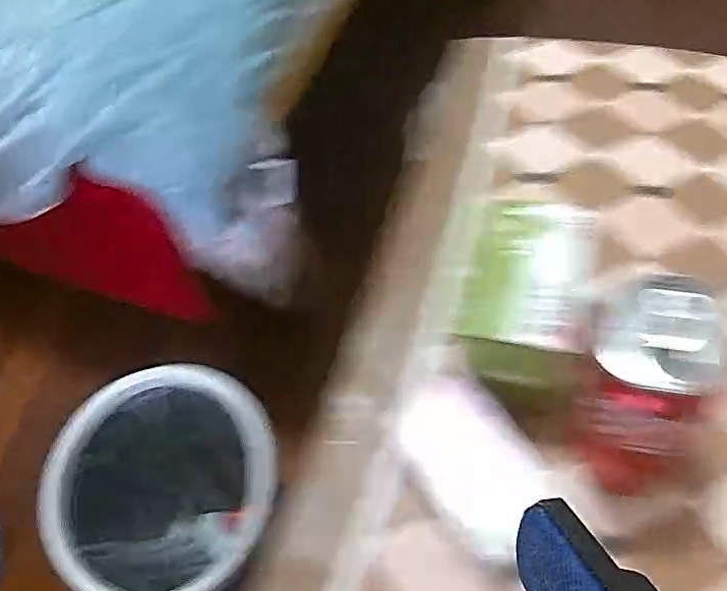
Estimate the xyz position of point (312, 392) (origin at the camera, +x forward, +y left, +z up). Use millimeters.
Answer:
(898, 72, -139)

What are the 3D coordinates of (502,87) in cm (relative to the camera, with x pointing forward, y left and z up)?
(50.2, -12.1, 17.3)

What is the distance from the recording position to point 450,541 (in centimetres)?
30.8

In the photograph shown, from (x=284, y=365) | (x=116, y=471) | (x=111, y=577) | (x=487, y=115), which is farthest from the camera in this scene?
(x=284, y=365)

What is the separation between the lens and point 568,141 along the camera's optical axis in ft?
1.471

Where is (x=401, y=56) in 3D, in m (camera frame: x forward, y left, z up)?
(1.314, -0.095, 0.523)

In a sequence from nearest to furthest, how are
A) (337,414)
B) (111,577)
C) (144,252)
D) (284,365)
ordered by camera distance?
(337,414) → (111,577) → (144,252) → (284,365)

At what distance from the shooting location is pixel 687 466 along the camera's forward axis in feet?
0.978

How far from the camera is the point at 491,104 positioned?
0.493 metres

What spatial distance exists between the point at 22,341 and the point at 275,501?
2.700 ft

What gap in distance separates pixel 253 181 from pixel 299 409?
0.372m

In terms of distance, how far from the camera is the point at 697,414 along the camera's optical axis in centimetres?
22.2

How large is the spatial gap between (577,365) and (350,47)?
1255 millimetres

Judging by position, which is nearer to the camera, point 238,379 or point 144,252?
point 144,252

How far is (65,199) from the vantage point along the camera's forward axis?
0.757m

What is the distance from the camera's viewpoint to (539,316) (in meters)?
0.290

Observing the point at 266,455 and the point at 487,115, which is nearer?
the point at 487,115

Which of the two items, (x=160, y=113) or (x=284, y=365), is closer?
(x=160, y=113)

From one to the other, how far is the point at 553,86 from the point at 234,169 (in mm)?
300

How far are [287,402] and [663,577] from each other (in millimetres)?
683

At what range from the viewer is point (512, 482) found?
28.5cm

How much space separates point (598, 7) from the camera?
1273 mm

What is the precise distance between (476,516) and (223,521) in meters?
0.496
